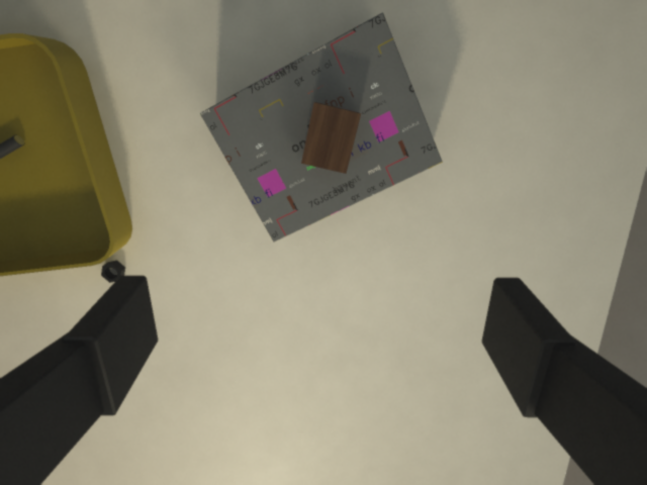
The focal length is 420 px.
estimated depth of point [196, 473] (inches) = 20.8
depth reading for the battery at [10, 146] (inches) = 14.8
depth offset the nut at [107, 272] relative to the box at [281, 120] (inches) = 3.8
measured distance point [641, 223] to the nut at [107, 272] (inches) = 30.6
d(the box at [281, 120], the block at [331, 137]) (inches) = 1.8
